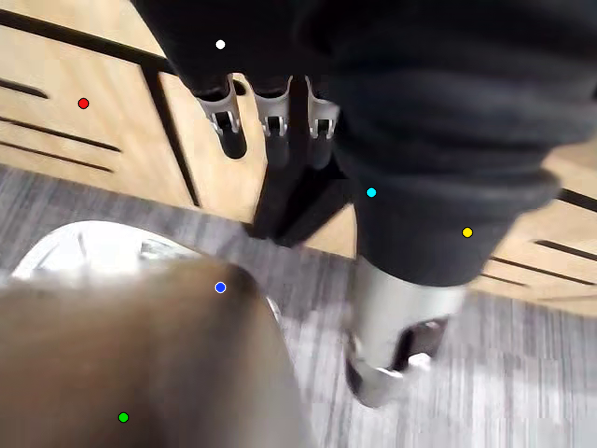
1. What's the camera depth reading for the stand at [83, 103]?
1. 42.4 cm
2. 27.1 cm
2.
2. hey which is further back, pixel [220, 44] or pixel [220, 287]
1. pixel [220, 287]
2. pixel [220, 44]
1.
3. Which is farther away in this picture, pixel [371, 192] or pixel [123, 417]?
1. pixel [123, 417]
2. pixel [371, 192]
1.
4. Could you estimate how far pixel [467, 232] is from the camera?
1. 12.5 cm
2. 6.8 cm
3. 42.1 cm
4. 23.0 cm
2.
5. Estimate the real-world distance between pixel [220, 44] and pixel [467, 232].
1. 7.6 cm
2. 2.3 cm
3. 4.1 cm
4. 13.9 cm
1.
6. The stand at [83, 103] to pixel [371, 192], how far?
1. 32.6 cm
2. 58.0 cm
1.
